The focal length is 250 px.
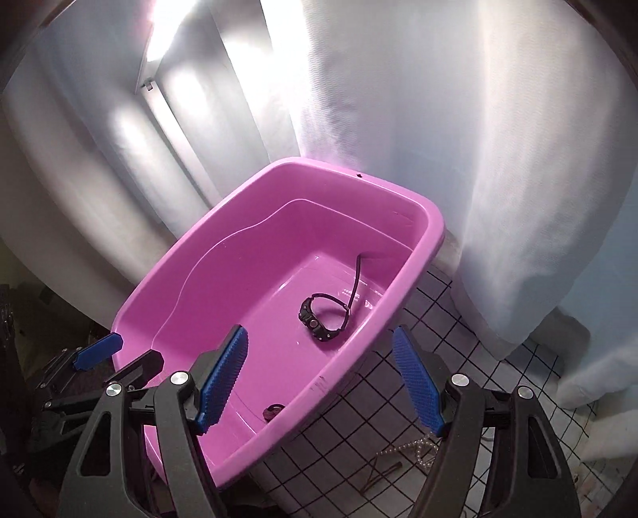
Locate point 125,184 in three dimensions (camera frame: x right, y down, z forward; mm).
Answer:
(-395, -177, 360)

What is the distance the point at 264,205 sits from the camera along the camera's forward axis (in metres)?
0.34

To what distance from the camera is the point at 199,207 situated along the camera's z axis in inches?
18.26

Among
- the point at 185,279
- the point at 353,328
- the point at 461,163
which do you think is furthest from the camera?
the point at 353,328

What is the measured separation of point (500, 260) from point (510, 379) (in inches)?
8.21

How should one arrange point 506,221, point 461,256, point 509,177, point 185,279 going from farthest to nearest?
point 185,279 → point 461,256 → point 506,221 → point 509,177

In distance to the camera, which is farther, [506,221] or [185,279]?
[185,279]

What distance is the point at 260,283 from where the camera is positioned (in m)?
0.40

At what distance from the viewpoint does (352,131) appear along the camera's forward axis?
220 millimetres

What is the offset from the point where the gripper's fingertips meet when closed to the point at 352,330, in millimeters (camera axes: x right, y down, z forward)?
(46, 50, 223)

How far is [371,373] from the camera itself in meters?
0.31

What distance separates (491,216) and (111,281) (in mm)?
695

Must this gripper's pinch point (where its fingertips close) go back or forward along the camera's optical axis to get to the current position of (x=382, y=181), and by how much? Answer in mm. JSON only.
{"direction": "forward", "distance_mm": 112}

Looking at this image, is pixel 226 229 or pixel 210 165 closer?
pixel 226 229

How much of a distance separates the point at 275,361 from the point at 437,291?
0.894 feet

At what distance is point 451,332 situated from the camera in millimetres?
313

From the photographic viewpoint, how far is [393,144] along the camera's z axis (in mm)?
249

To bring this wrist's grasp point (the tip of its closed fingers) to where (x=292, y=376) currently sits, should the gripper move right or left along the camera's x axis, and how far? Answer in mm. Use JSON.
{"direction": "left", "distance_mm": 42}

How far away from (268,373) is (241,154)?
16.27 inches

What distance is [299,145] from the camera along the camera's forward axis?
30.0cm

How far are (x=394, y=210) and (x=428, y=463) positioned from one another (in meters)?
0.32

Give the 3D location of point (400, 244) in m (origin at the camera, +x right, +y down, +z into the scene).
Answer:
(0.093, -0.031, 0.271)

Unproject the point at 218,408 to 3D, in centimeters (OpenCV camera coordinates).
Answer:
(-3.6, 4.8, 7.1)

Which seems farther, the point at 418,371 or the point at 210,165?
the point at 210,165

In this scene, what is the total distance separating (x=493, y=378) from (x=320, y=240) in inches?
13.87

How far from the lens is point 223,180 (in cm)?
45.4

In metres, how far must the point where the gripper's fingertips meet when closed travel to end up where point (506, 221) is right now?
0.17
